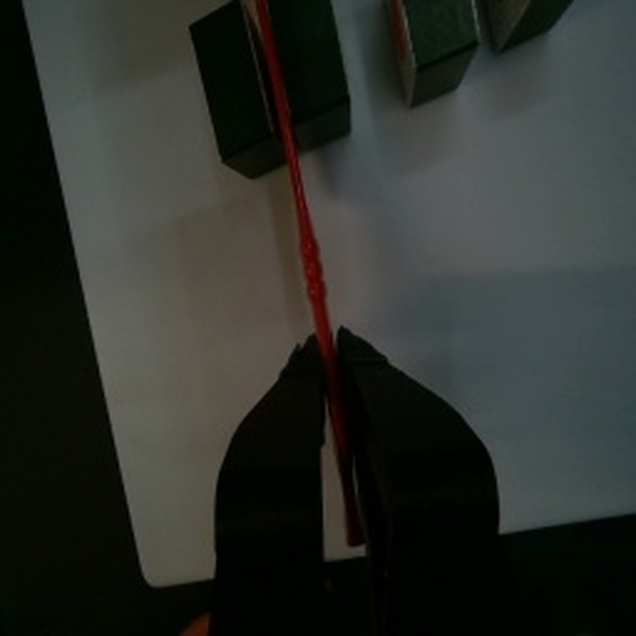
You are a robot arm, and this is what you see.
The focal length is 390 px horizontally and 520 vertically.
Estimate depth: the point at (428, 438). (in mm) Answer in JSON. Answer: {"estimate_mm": 80}
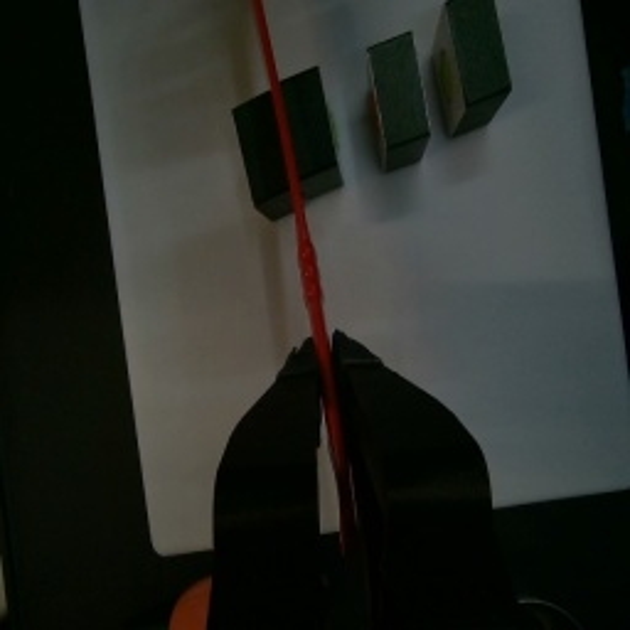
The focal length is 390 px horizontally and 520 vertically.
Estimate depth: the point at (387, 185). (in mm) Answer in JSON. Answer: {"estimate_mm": 208}
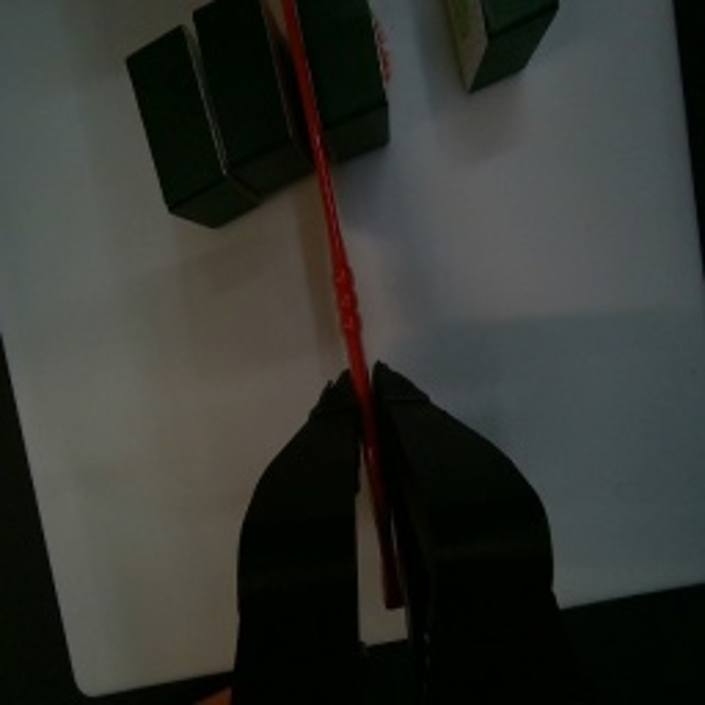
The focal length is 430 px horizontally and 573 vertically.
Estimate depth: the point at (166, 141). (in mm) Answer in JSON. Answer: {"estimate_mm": 126}
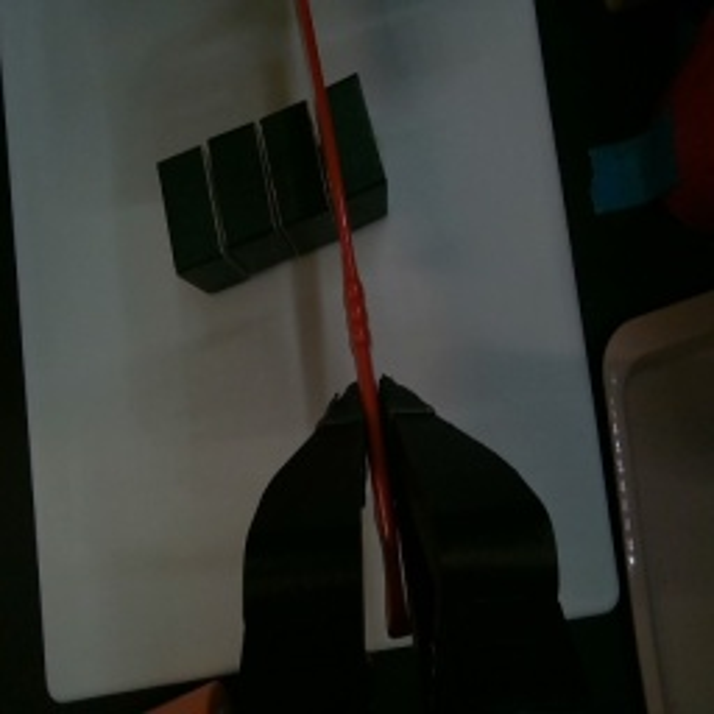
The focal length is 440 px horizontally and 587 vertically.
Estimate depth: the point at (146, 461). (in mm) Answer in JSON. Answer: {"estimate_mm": 210}
